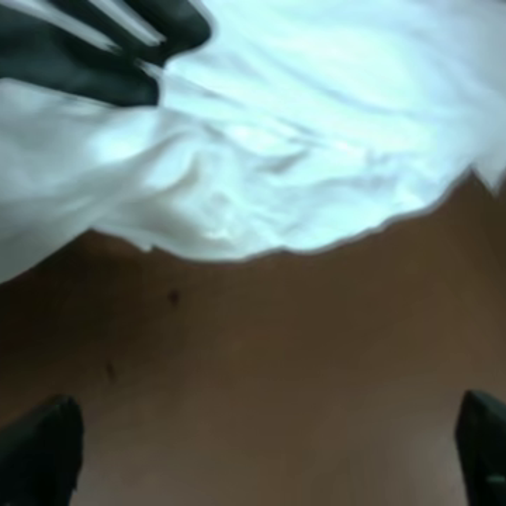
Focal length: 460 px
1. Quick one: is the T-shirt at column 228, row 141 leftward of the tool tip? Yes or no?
Yes
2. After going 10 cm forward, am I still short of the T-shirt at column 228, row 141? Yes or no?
Yes
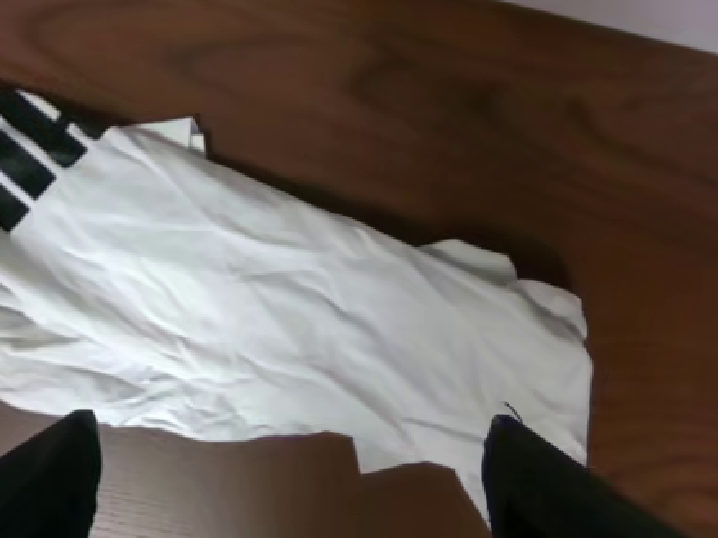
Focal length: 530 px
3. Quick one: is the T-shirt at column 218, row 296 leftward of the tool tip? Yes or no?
Yes
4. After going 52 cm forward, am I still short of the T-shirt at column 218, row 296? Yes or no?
No
